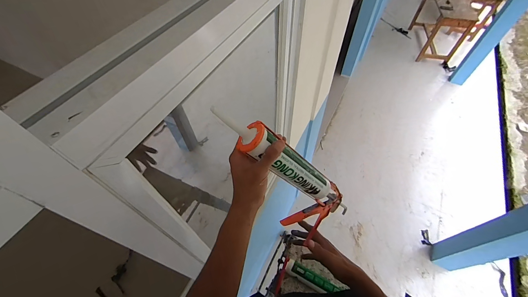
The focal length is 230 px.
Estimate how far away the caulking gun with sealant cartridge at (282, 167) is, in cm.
44.4
